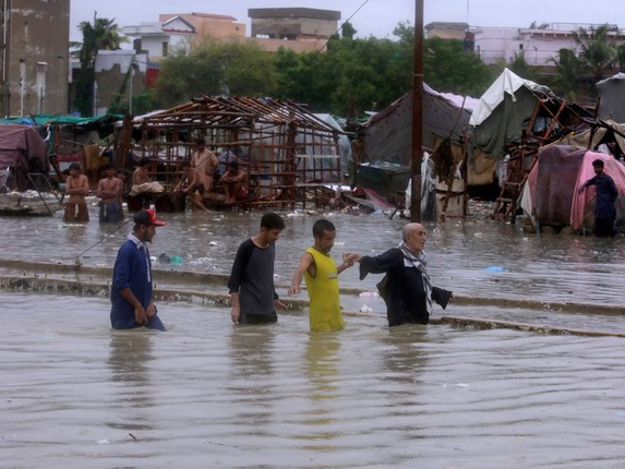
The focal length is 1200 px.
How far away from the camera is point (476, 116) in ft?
99.2

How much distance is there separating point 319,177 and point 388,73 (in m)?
33.4

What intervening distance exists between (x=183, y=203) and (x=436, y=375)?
2016cm

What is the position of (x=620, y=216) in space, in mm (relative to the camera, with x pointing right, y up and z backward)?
(6083, 356, -23661)

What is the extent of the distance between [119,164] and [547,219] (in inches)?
478

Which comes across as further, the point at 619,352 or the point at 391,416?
the point at 619,352

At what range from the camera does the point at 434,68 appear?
68.5 metres

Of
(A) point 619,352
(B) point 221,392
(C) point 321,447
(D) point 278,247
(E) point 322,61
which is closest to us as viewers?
(C) point 321,447

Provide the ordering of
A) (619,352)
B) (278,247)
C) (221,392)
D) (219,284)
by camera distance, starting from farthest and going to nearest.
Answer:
(278,247) → (219,284) → (619,352) → (221,392)

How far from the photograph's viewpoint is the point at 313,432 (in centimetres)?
589

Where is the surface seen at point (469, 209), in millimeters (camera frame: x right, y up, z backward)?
(4104, 641, -31274)

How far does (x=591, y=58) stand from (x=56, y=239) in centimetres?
5899

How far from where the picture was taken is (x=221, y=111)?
2944cm

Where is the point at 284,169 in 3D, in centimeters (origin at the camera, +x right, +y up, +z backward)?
(-73, 167, -3077)

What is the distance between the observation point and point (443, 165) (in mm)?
28697

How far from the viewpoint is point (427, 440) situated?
5.77 meters

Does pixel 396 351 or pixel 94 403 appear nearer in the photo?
pixel 94 403

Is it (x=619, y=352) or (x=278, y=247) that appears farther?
(x=278, y=247)

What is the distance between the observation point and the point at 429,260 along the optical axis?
17.5 metres

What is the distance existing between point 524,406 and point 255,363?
7.34ft

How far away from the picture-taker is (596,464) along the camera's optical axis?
17.5ft

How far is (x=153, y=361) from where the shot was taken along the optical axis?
27.0 feet

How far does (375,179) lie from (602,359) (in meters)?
27.0
